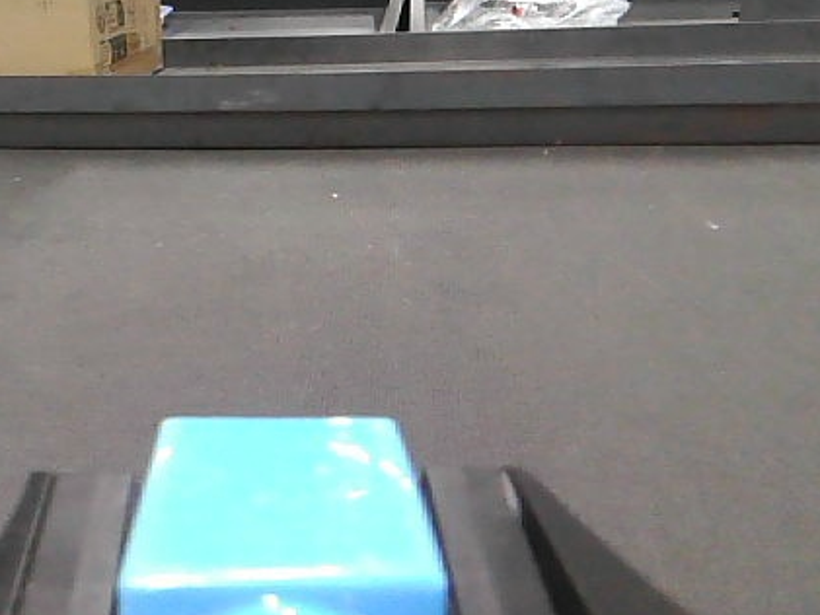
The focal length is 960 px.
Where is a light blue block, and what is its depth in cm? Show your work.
Location: (285, 578)
Endpoints: (119, 598), (447, 598)
Size in pixels = 447 - 119 = 328 px
True size: about 3.0 cm
Distance from the camera = focal length * true size / size in pixels = 960 * 3.0 / 328 = 8.8 cm
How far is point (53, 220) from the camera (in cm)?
82.0
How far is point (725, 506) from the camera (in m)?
0.477
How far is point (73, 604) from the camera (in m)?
0.088
